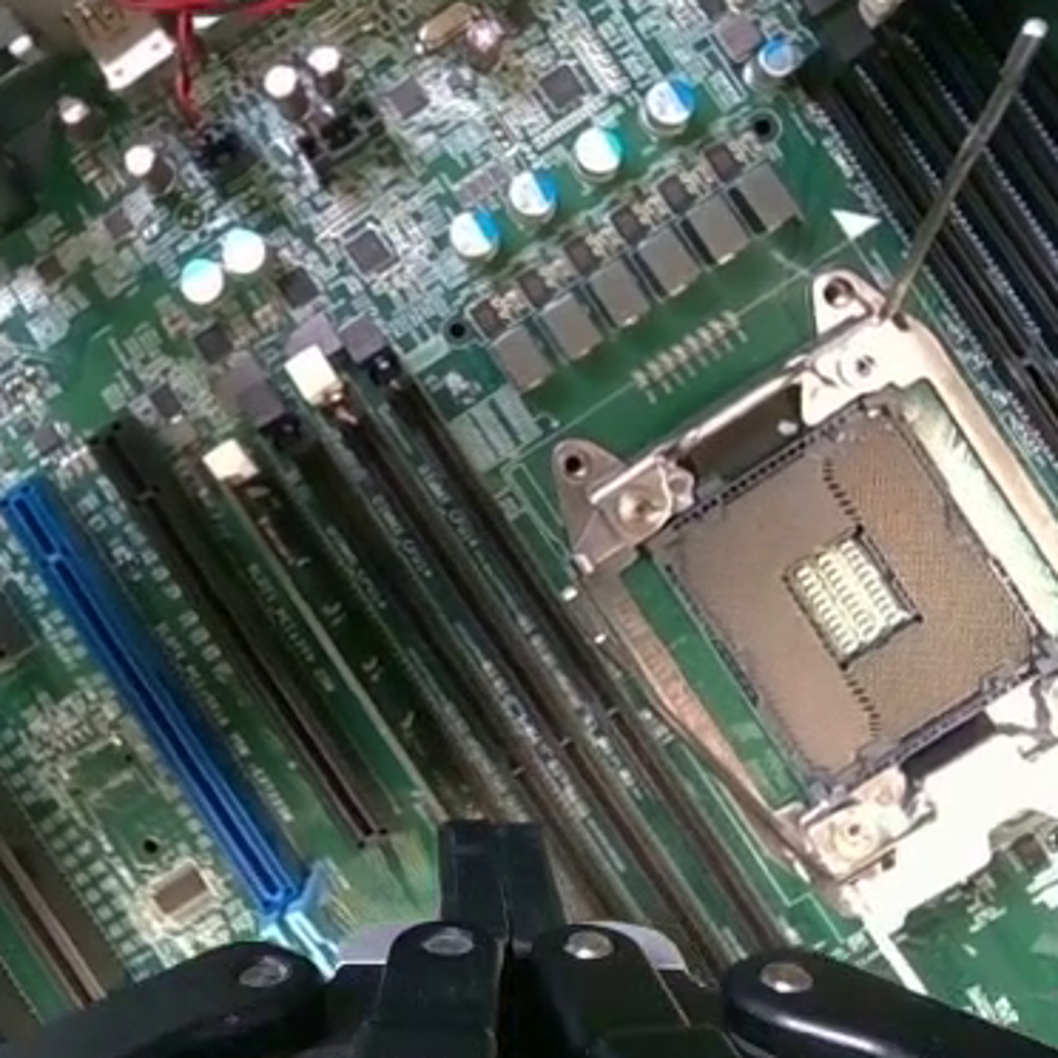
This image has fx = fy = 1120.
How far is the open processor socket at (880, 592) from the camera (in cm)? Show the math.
True size: about 7.8 cm
Opposite edges: (678, 723), (1039, 491)
Size in the image = sqrt((1039 - 678)^2 + (723 - 491)^2) = 429 px
Depth = focal length * true size / size in the image = 1120 * 7.8 / 429 = 20.4 cm
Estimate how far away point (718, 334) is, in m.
0.204
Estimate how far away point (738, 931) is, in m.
0.204
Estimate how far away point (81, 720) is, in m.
0.214
